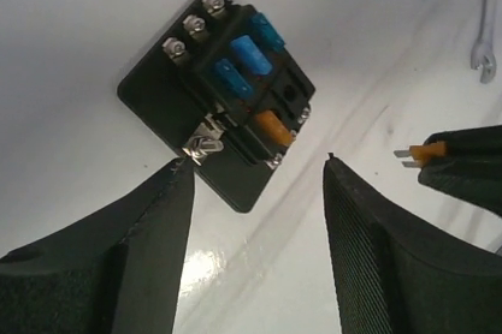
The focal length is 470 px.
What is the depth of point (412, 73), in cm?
31.7
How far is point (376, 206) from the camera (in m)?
0.102
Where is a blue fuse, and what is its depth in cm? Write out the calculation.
Position in the image: (253, 59)
Edges: (236, 38), (266, 74)
Size in the image = √((266 - 236)² + (74 - 38)²) = 47 px
Real size ≈ 1.9 cm
Depth = focal length × real size / size in the image = 470 × 1.9 / 47 = 19.0 cm
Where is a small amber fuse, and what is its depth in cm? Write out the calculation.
Position in the image: (275, 129)
Edges: (261, 113), (288, 146)
Size in the image = √((288 - 261)² + (146 - 113)²) = 43 px
Real size ≈ 1.9 cm
Depth = focal length × real size / size in the image = 470 × 1.9 / 43 = 20.8 cm
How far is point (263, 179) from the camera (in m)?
0.220
